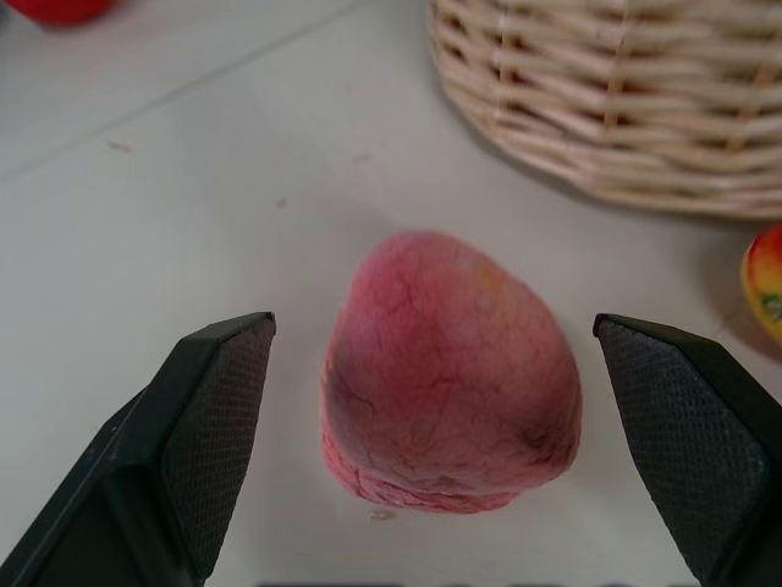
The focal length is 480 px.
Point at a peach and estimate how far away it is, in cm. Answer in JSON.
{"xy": [451, 373], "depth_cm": 8.9}
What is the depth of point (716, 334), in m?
0.142
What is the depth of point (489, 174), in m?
0.181
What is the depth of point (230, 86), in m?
0.226
